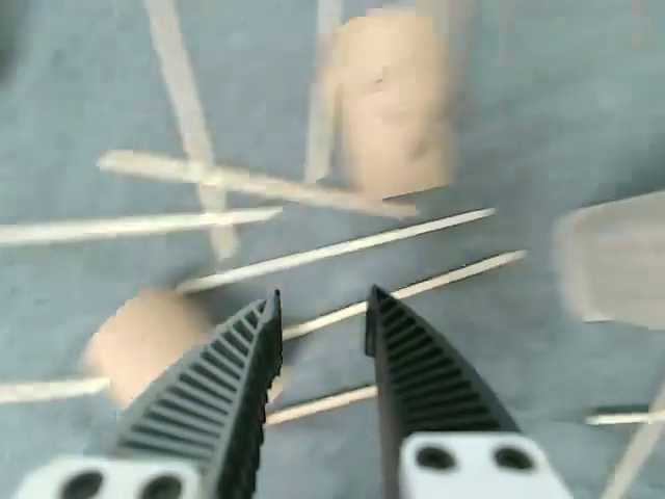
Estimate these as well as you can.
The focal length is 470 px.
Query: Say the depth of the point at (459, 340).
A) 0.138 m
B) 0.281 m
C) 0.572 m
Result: B
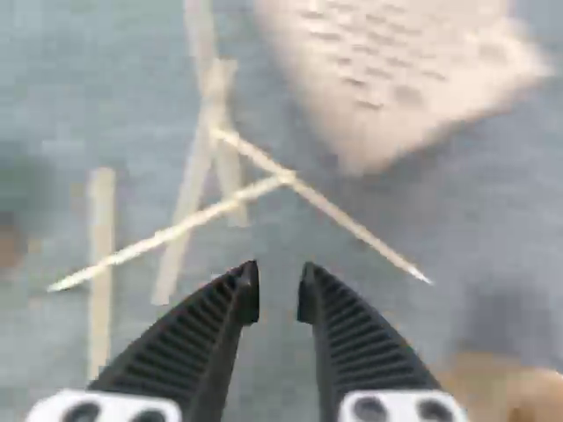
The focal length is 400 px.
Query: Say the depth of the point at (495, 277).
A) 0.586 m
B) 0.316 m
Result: B
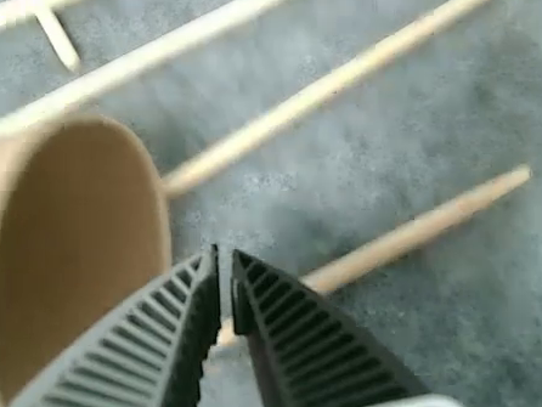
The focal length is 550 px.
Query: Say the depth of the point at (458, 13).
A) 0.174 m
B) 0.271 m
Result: A
